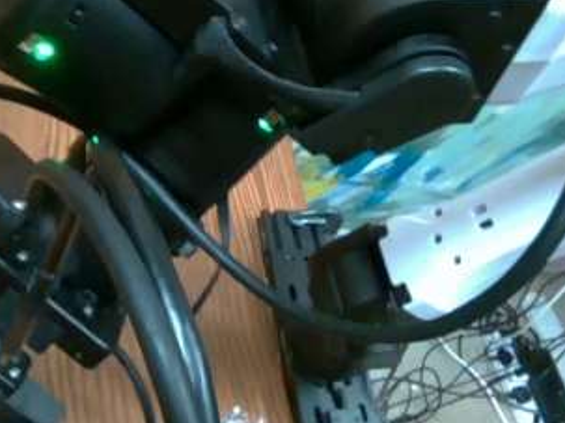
- How far back from the lens is the point at (237,325)?
- 53.7 cm
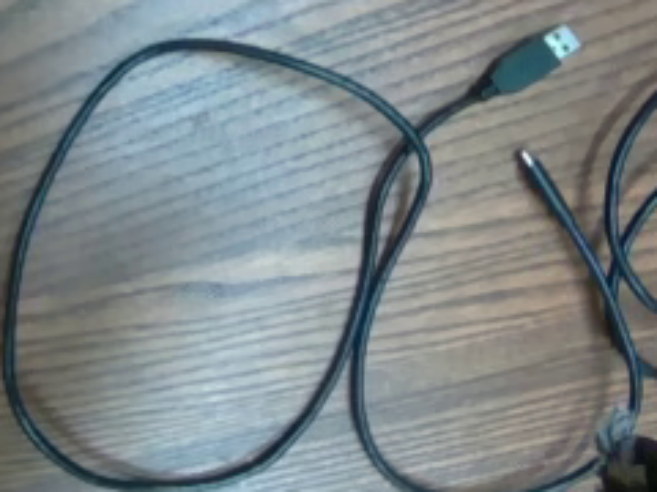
- How far back from the lens is the point at (1,485)?
- 35.5 cm
